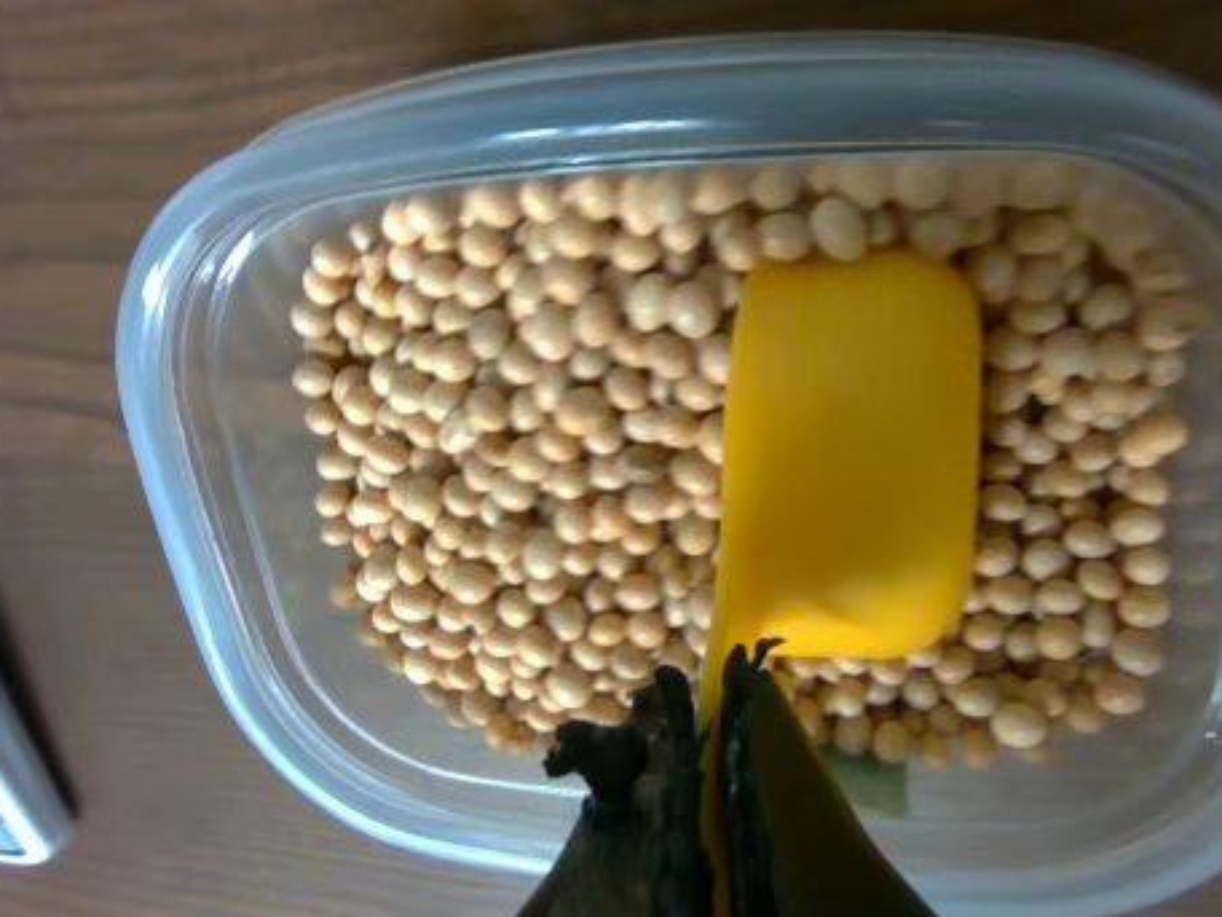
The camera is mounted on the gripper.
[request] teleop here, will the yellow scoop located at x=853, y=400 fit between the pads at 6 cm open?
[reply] yes
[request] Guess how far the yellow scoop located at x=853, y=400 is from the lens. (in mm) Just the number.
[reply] 114
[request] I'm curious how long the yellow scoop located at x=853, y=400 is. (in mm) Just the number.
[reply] 53
